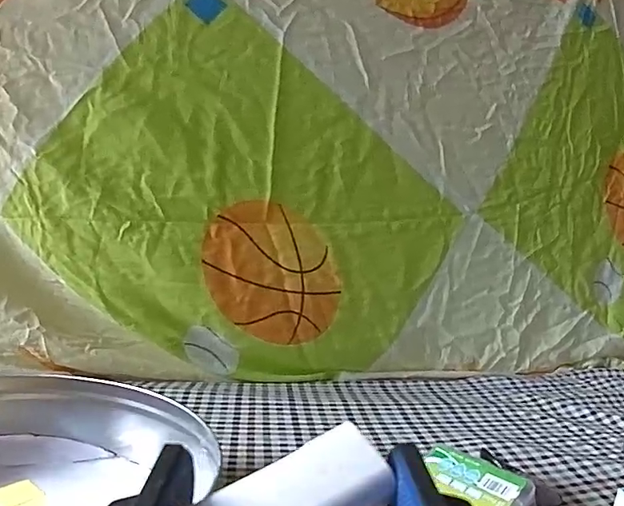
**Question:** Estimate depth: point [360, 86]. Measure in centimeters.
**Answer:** That's 54.3 centimeters.

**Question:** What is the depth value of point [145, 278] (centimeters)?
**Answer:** The camera is 50.6 centimeters from point [145, 278].

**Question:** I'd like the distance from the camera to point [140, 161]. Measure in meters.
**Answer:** About 0.493 meters.

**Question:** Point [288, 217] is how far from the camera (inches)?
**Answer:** Close to 20.9 inches.

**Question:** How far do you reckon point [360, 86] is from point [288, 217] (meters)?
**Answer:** I get 0.176 meters.

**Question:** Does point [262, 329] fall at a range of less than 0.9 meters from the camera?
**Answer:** Yes.

